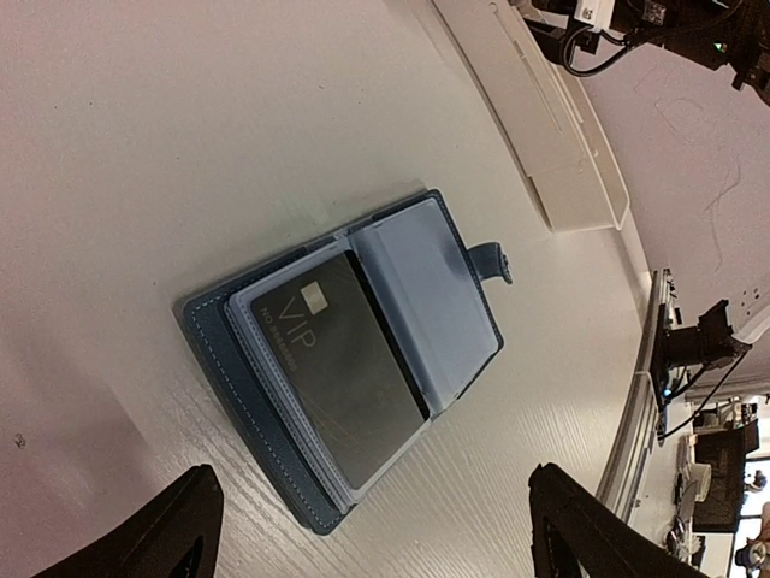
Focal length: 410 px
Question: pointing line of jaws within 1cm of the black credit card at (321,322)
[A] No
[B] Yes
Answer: A

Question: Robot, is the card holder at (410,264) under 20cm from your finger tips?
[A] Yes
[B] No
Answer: A

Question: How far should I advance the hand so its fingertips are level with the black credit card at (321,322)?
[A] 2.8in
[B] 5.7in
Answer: A

